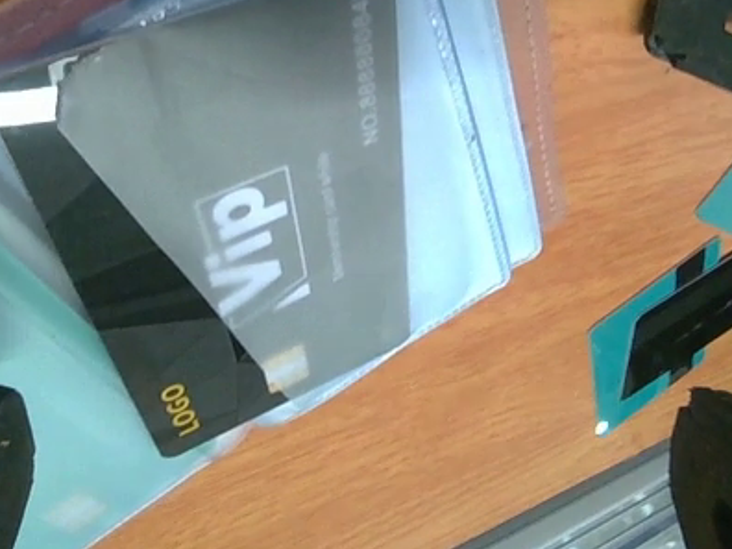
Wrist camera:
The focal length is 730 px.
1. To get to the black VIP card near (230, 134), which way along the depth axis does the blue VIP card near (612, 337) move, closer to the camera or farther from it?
closer
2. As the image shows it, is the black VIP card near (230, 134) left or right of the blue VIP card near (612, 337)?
left
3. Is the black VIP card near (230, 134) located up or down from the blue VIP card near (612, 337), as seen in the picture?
up
